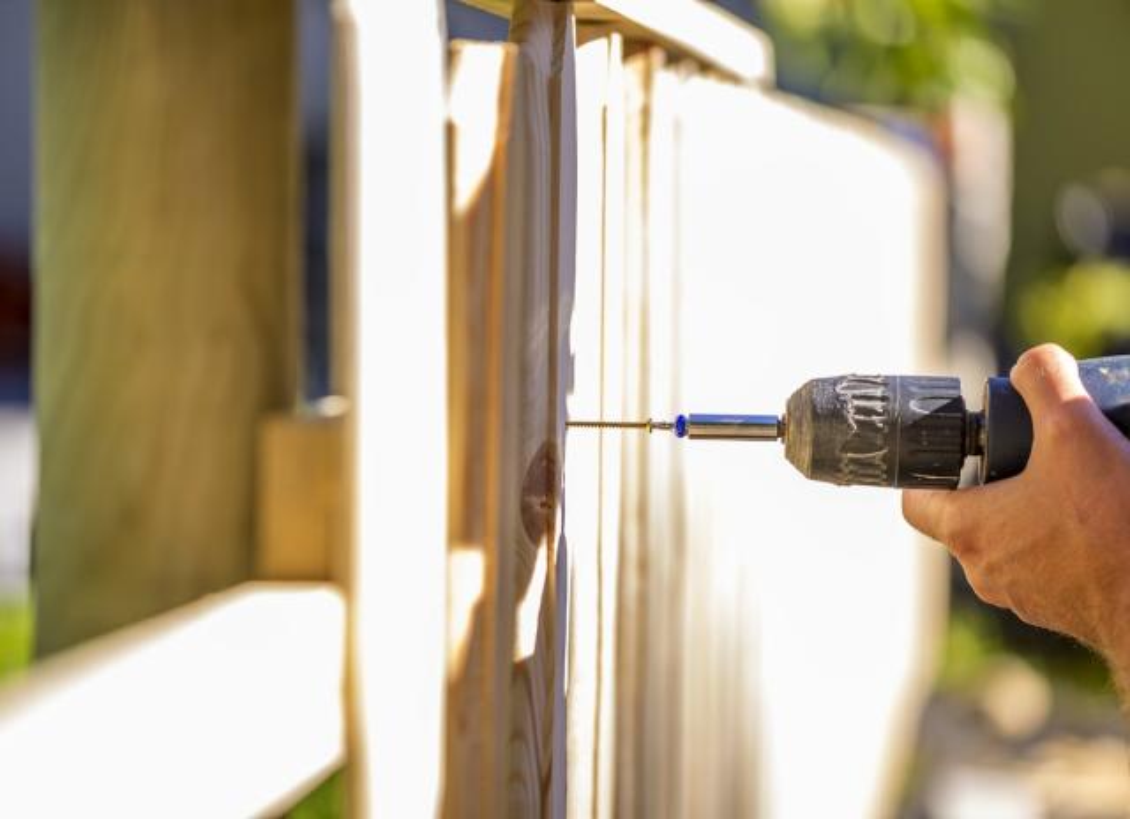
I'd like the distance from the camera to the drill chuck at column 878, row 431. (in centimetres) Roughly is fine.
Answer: 92
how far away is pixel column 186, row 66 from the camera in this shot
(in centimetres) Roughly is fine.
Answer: 97
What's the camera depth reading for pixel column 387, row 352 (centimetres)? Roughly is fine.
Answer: 83
